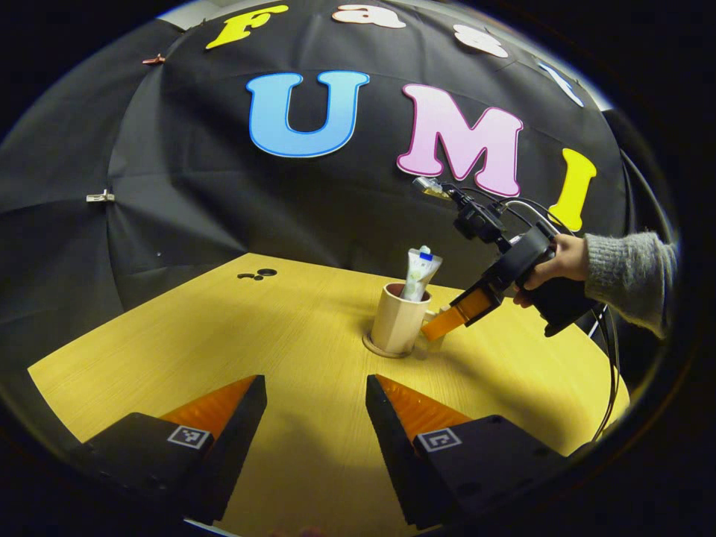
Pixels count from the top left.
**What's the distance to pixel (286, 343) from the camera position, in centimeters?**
Roughly 33.7 cm.

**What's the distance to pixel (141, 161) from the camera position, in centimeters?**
Roughly 41.9 cm.

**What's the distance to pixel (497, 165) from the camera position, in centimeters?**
Roughly 50.3 cm.

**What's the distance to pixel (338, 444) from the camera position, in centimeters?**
Roughly 17.9 cm.

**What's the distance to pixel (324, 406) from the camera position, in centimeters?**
Roughly 23.0 cm.

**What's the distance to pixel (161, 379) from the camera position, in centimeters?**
Roughly 19.3 cm.

